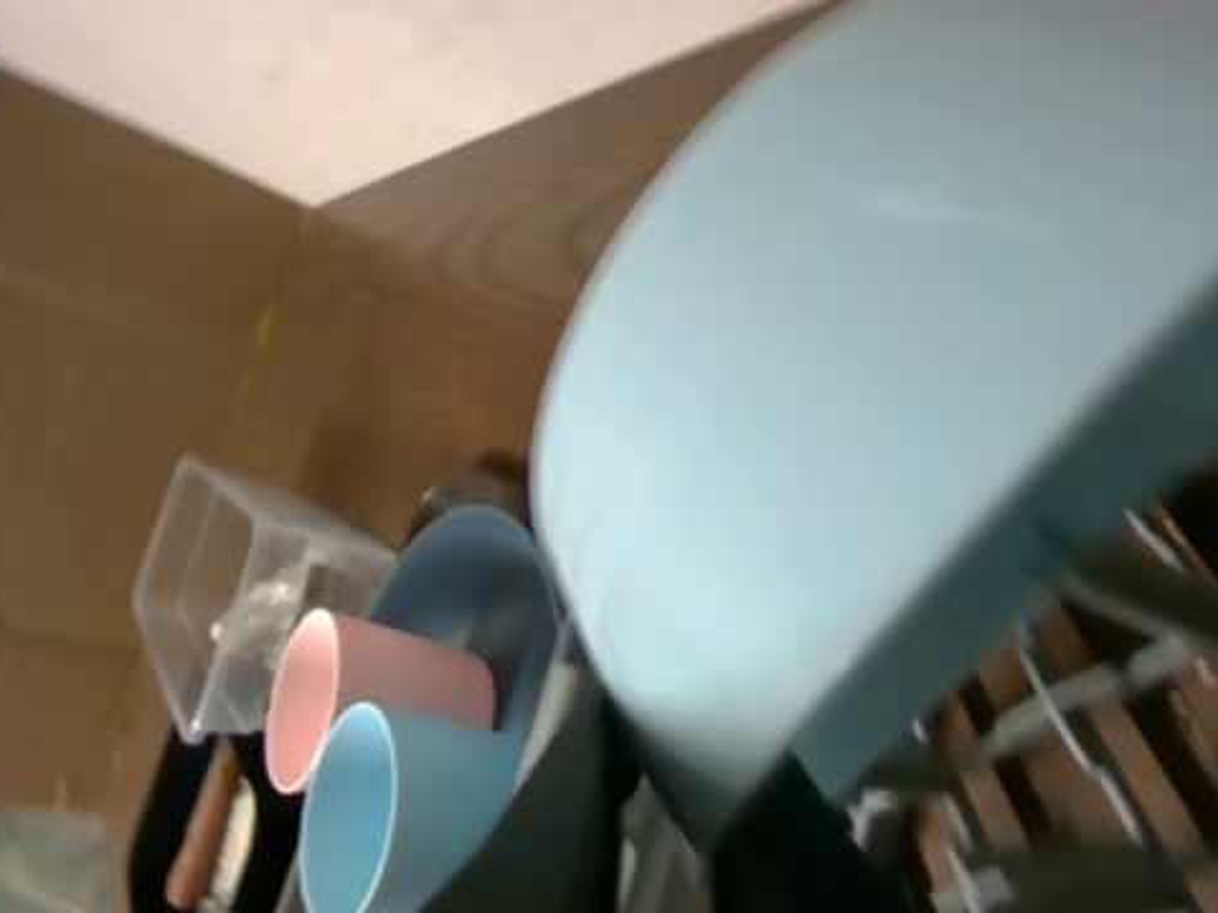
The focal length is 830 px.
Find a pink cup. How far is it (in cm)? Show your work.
Pixel: (353, 660)
Endpoints: (270, 712), (461, 650)
Size in pixels = sqrt((461 - 270)^2 + (712 - 650)^2) = 201 px
Physical size ≈ 9.0 cm
Depth = focal length * physical size / size in pixels = 830 * 9.0 / 201 = 37.2 cm
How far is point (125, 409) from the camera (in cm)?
99.4
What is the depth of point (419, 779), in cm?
27.7
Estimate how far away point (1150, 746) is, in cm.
18.5
